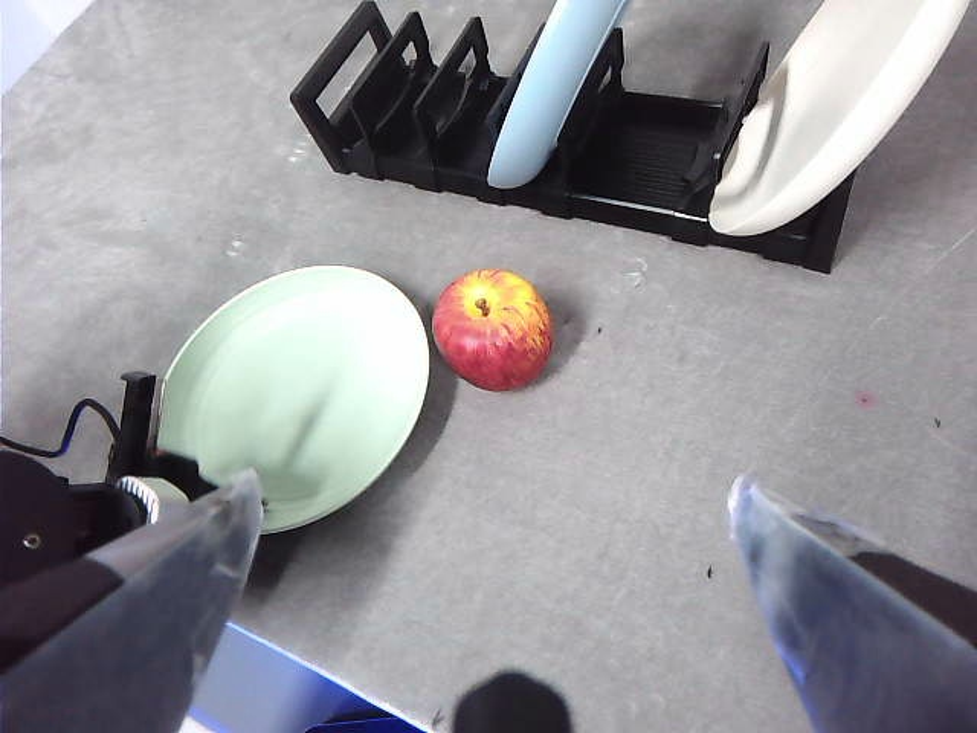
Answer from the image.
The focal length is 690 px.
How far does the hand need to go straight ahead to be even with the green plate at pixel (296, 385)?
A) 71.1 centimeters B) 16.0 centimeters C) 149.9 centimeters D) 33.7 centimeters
D
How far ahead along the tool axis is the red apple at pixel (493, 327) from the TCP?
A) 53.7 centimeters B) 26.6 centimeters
B
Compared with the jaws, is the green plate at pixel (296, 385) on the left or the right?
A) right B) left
B
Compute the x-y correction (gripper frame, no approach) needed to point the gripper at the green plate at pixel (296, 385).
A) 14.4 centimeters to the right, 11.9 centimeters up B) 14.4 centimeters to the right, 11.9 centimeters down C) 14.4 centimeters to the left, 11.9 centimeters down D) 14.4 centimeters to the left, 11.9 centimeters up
C
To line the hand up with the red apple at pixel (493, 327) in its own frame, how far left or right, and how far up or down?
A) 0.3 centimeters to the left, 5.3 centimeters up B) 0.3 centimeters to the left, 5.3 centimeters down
B
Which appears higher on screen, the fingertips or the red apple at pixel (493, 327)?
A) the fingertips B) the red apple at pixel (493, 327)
B
